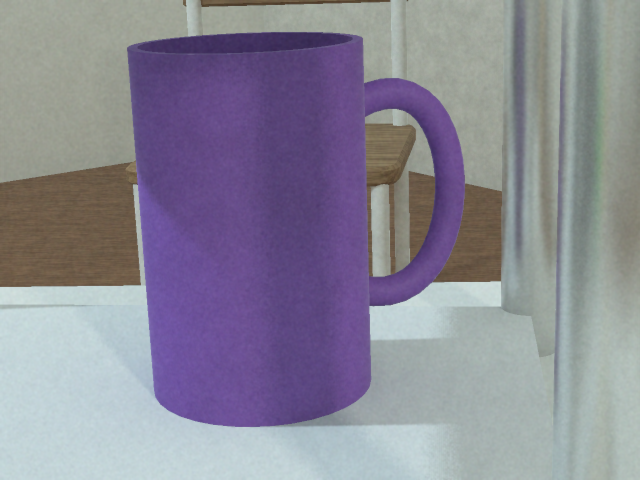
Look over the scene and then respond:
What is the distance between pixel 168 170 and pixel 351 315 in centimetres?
7.2

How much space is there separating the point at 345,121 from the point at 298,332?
0.209ft

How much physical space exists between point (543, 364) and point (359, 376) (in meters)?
0.100

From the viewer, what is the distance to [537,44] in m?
0.398

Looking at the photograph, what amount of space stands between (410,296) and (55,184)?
365.7 cm

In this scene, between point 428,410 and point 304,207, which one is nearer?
point 304,207

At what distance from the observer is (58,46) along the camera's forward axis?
13.098 feet

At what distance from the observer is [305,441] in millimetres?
326

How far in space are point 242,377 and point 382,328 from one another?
97 millimetres

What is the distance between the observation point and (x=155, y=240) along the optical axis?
336 millimetres

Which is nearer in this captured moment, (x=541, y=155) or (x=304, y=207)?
(x=304, y=207)

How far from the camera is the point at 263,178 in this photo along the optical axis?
12.48 inches

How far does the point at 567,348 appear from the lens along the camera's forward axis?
19.2cm

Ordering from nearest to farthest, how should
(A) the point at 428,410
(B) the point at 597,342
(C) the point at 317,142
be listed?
1. (B) the point at 597,342
2. (C) the point at 317,142
3. (A) the point at 428,410

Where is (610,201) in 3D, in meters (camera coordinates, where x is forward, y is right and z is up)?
(0.180, 0.047, 0.006)

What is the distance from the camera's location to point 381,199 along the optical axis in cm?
171.1

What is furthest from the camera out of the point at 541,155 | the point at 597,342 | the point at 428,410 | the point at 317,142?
the point at 541,155

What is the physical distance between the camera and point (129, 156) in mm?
4242

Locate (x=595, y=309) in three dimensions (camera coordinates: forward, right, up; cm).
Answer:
(18.5, 4.6, -1.2)

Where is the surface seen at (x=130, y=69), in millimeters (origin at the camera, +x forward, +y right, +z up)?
(332, -56, 51)

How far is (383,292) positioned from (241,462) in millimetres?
85

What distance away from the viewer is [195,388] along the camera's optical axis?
0.339 meters
